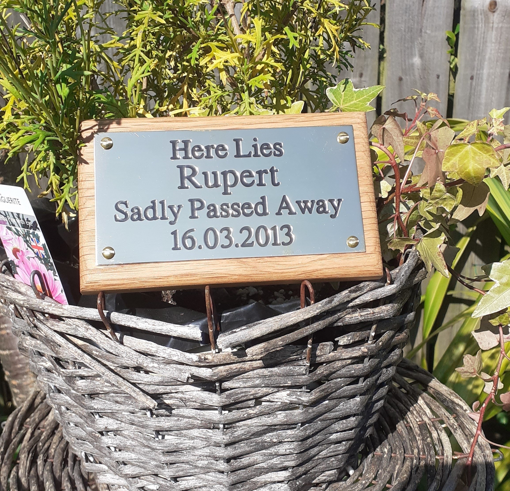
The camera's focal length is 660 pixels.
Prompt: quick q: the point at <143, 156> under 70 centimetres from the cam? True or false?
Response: true

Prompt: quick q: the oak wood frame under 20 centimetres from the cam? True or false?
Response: false

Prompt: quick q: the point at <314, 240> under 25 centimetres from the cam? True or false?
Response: false

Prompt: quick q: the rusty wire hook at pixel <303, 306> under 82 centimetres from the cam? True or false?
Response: true

